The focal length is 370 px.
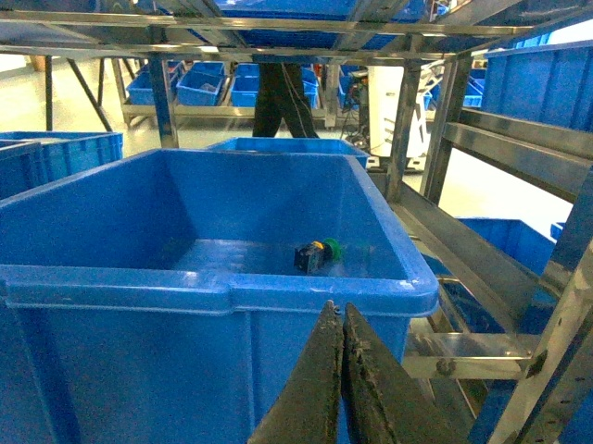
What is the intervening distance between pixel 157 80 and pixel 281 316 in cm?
93.3

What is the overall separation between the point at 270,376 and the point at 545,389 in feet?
1.451

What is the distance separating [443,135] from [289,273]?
64.2cm

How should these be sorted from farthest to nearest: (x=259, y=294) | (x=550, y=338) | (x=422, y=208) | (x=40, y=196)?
(x=422, y=208), (x=550, y=338), (x=40, y=196), (x=259, y=294)

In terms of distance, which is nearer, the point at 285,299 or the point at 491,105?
the point at 285,299

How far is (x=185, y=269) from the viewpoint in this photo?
0.589 metres

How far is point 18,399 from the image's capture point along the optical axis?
24.4 cm

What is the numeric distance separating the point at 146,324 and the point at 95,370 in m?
0.055

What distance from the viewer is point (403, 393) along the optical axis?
0.221 feet

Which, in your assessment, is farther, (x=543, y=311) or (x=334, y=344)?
(x=543, y=311)

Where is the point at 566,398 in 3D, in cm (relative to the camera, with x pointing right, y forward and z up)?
(36.0, 50.9, -23.4)

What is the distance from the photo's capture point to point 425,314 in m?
0.208

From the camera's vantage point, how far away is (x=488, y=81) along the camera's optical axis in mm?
1014

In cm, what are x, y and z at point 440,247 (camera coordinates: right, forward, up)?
(28.0, 76.4, -3.9)

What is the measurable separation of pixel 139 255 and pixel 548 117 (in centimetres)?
84.7

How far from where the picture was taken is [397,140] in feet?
3.377

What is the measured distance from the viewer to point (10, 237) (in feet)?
1.058

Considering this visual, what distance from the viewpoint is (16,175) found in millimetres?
631

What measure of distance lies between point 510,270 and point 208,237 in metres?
0.506

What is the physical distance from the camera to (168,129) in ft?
3.314

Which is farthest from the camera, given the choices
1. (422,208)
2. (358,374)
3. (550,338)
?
(422,208)

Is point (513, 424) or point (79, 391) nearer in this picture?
point (79, 391)

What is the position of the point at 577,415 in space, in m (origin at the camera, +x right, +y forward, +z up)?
(0.463, 0.629, -0.319)
